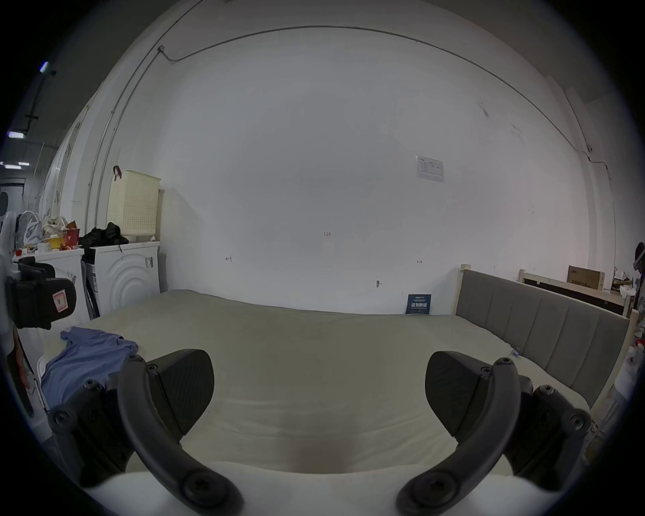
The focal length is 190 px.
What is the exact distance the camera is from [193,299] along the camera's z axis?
102.3 centimetres

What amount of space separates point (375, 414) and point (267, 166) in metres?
1.318

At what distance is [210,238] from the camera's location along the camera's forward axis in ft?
3.803

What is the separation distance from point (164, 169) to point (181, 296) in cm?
107.6

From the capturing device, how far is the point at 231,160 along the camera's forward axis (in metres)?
1.100

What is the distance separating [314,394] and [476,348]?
70.2cm

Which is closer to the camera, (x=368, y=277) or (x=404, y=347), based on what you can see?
(x=404, y=347)

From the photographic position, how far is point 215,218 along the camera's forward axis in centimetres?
114.5

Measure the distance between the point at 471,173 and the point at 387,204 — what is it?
784 millimetres

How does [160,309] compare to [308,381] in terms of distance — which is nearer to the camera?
[308,381]

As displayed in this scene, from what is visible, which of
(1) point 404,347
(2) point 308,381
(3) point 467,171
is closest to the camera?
(2) point 308,381

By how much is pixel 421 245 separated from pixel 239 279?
1.202 m

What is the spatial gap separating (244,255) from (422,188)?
123.5 centimetres

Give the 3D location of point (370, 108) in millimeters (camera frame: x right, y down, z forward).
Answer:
(335, -1050, 1036)

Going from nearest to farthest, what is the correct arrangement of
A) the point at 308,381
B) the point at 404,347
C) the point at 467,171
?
the point at 308,381 < the point at 404,347 < the point at 467,171

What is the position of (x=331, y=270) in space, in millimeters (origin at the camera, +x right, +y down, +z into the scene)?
(53, 72, 1152)

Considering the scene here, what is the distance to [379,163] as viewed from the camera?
1.082 metres

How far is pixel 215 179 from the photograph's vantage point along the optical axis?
1.118m

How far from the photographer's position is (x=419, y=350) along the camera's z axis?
0.667m

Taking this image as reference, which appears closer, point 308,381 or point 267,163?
point 308,381

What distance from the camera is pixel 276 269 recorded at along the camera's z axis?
1160 millimetres

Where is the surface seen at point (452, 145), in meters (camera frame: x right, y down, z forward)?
(0.968, -0.843, 1.041)

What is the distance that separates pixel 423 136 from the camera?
3.433ft
